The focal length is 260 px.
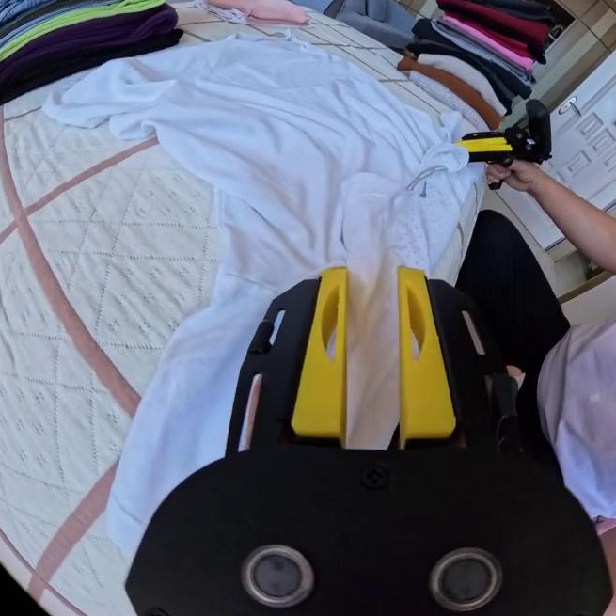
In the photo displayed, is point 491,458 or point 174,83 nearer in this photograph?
point 491,458

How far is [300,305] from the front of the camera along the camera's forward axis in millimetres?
103

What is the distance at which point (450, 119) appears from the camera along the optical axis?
1.501 feet

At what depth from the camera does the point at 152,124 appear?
18.4 cm

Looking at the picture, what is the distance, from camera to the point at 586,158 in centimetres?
97.3

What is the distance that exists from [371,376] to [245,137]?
9.27 inches

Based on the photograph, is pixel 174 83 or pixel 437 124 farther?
pixel 437 124

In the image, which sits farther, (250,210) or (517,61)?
(517,61)

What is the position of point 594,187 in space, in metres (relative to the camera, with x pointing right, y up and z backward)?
(2.148, 0.865, -1.044)

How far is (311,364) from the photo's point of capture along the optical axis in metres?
0.083

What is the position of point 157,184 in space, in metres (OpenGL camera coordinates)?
(-0.122, 0.089, -0.178)

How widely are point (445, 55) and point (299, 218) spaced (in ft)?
2.370

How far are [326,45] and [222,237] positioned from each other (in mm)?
640

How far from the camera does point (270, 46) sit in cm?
33.4

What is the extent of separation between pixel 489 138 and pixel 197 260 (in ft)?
1.503

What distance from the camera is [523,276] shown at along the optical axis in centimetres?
41.2

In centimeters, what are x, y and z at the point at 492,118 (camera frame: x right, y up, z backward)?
(49.1, 52.1, -48.1)

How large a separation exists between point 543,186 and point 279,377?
1.768 feet

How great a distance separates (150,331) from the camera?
143 millimetres

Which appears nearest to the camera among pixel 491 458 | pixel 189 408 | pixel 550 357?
pixel 491 458

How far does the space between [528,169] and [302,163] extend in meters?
0.403

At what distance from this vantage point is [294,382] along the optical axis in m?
0.079

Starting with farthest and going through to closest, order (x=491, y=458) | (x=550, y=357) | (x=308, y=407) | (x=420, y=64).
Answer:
1. (x=420, y=64)
2. (x=550, y=357)
3. (x=308, y=407)
4. (x=491, y=458)
